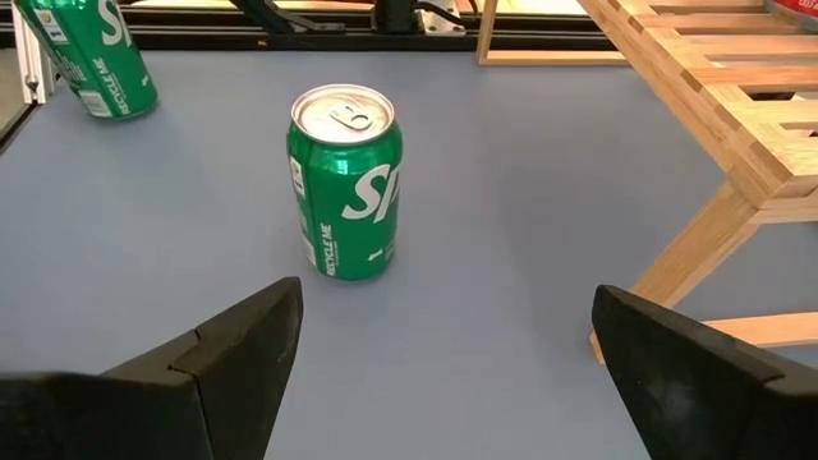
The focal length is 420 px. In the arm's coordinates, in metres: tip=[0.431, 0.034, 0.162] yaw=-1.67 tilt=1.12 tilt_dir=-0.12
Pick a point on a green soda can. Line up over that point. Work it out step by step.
Green soda can: pixel (78, 26)
Going straight down, the gripper lands: below the picture
Offset right in the picture ≈ -0.273 m
Offset up in the picture ≈ 0.278 m
Picture right, in the arm's axes = (cos(yaw), sin(yaw)) = (cos(-1.67), sin(-1.67)) = (-0.099, -0.995)
Picture up, in the arm's axes = (-sin(yaw), cos(yaw)) = (0.995, -0.099)
Move = offset right · picture right + offset up · picture up = -0.273 · (-0.099, -0.995) + 0.278 · (0.995, -0.099) = (0.304, 0.244) m
Target = tip + move = (0.431, 0.034) + (0.304, 0.244) = (0.735, 0.278) m
Length of the move = √(0.304² + 0.244²) = 0.390 m
Lined up already (within 0.02 m)? 0.390 ≥ 0.02, so no
